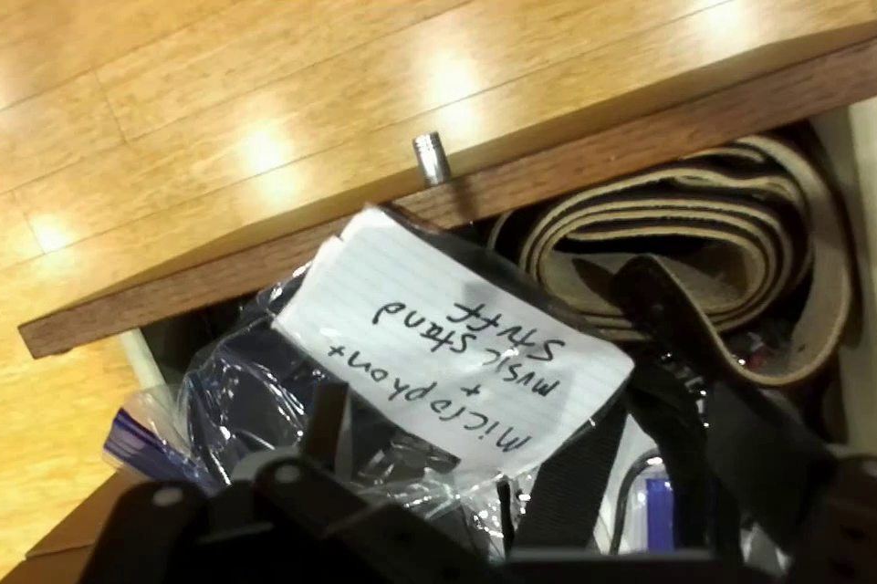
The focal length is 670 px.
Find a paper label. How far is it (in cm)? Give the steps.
Pixel: (446, 346)
Endpoints: (391, 422), (512, 266)
Apparent size = sqrt((512 - 391)^2 + (422 - 266)^2) = 197 px
Actual size: about 7.7 cm
Distance from the camera = focal length * actual size / apparent size = 670 * 7.7 / 197 = 26.2 cm
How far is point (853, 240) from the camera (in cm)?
23.4
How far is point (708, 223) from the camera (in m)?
0.268
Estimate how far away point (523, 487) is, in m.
0.320
